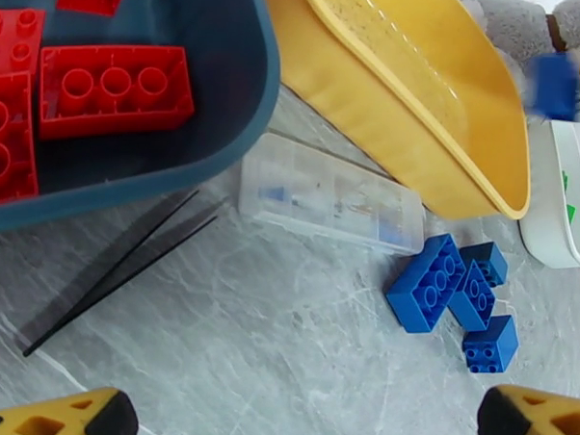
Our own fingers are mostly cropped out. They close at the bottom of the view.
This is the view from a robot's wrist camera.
In the left-right direction, the yellow rounded plastic tub at (445, 146) is displaced from the claw by 0.07 meters right.
Compared with the fingertips, the white plastic tub at (563, 244) sits off to the side by 0.27 meters right.
The side offset from the fingertips to the blue lego at (421, 293) works out to 0.06 meters right.
The remaining forward travel before the fingers are even with the yellow rounded plastic tub at (445, 146) is 0.14 meters.
The up/down move of the end effector in its own frame that lines it up with the yellow rounded plastic tub at (445, 146) is 0.02 meters up.
